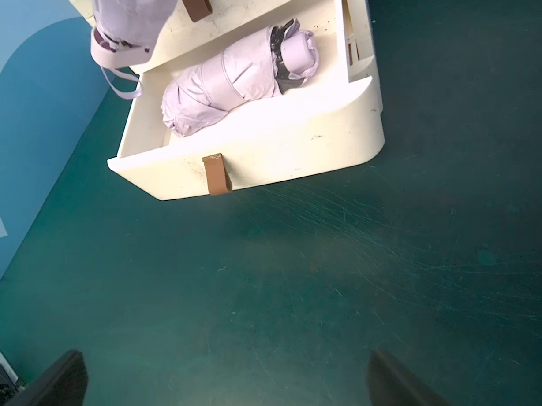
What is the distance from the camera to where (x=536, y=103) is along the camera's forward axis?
1.062 feet

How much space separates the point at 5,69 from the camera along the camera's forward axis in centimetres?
57.7

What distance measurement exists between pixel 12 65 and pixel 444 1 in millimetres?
824

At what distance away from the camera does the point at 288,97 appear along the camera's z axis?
314 millimetres

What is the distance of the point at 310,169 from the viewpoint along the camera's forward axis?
0.937ft

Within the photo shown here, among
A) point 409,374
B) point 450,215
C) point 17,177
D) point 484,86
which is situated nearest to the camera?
point 409,374

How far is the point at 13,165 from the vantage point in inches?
23.73

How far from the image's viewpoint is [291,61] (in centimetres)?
29.4

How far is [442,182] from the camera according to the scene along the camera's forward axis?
0.321 meters

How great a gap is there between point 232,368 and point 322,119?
0.811 feet

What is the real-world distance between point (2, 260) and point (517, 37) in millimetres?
956

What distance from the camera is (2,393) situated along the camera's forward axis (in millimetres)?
389

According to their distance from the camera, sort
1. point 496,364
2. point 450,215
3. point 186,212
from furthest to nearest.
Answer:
point 186,212 → point 450,215 → point 496,364

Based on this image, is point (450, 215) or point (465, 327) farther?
point (450, 215)

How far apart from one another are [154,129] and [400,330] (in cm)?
32.6

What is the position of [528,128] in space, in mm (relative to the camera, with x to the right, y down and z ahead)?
(228, -62, 316)

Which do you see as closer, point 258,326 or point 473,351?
point 473,351

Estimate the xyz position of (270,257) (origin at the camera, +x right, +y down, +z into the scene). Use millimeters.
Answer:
(-3, 60, 351)

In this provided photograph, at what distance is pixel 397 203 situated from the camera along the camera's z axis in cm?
32.8

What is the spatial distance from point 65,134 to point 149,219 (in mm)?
447

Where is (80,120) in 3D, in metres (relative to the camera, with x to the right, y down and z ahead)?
(-0.515, -0.209, 0.725)

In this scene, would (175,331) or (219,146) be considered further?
(175,331)

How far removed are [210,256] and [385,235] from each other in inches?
8.11
